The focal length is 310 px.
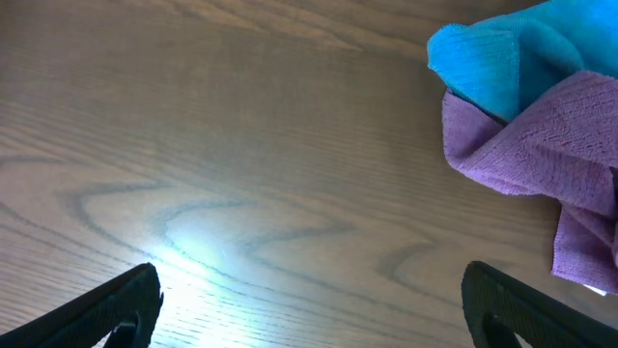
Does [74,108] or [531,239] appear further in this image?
[74,108]

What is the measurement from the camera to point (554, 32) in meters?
0.284

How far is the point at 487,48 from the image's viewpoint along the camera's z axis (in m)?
0.269

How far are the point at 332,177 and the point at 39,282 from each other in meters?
0.326

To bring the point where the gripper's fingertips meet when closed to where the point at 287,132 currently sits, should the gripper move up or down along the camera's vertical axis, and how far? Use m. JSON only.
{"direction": "up", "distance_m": 0.076}

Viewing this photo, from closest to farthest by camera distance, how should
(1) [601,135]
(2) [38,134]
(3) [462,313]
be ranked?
(1) [601,135] < (3) [462,313] < (2) [38,134]

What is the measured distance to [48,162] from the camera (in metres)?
0.331

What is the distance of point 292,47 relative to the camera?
32.9 centimetres

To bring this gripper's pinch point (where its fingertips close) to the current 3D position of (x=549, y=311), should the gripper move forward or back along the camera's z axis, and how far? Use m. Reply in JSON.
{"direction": "back", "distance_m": 0.031}

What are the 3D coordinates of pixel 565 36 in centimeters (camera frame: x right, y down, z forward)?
(24.3, -12.8, 29.1)

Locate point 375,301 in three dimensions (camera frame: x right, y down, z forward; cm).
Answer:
(6.9, 12.8, 31.1)

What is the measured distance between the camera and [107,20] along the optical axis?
33.8 cm

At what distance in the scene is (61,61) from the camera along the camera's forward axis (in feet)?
1.106

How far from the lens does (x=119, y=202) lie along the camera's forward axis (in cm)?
32.6

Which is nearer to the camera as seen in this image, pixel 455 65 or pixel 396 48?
pixel 455 65

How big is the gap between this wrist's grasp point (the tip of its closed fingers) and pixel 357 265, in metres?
0.232

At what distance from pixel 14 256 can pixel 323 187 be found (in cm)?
33.4

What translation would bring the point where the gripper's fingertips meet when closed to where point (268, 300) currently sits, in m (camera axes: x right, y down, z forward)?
(-0.037, 0.093, 0.220)

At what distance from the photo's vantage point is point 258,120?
325mm

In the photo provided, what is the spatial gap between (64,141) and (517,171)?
17.49 inches

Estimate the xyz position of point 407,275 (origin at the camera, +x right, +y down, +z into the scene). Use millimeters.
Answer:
(101, 103, 311)

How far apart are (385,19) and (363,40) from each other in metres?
0.032

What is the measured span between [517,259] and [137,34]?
0.458m

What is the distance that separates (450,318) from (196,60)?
1.213ft

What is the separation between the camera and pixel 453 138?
30.5 cm

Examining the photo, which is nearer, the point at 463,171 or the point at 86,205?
the point at 463,171

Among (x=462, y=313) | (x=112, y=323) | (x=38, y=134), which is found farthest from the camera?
(x=38, y=134)
